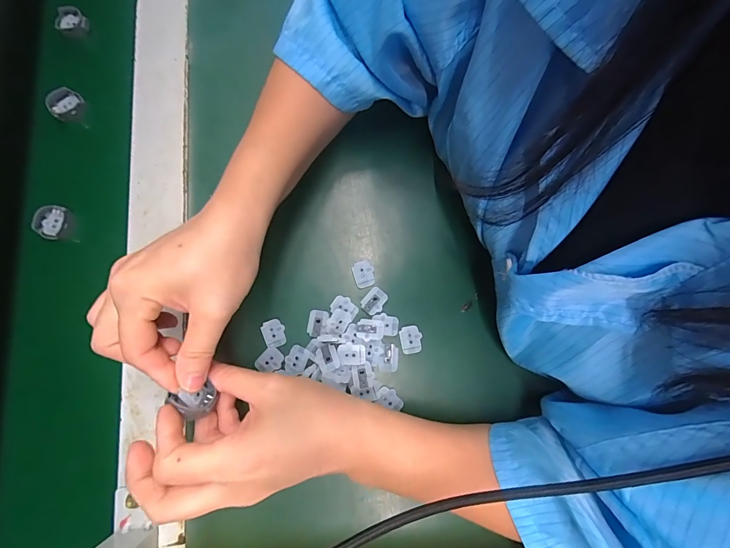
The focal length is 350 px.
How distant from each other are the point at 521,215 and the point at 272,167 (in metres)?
0.159

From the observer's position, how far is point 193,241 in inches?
7.99

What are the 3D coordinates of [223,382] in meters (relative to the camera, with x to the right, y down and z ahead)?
(-0.091, 0.069, 0.228)

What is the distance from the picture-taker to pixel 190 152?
12.45 inches

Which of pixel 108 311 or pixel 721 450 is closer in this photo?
pixel 721 450

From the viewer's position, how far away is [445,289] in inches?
11.85

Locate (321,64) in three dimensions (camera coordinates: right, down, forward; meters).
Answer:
(-0.030, -0.145, 0.244)

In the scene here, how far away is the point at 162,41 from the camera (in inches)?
13.26

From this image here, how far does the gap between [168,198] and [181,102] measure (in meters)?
0.096

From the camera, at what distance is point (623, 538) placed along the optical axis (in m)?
0.180

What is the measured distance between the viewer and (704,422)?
0.167m

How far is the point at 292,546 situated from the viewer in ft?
0.833

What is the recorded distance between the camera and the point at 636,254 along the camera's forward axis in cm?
17.4

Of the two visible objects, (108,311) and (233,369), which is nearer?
(108,311)

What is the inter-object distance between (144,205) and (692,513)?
40.3cm

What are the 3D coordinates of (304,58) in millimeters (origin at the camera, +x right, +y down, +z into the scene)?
(-42, -149, 245)

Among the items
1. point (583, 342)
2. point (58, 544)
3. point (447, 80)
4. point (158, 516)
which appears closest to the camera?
point (158, 516)

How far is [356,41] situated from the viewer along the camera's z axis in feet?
0.801

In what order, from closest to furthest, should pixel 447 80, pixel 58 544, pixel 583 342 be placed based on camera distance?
pixel 583 342, pixel 447 80, pixel 58 544

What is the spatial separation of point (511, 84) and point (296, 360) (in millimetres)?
232

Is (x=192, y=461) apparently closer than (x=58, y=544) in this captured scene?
Yes

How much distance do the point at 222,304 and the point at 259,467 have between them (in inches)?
3.61

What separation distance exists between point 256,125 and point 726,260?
0.265 metres
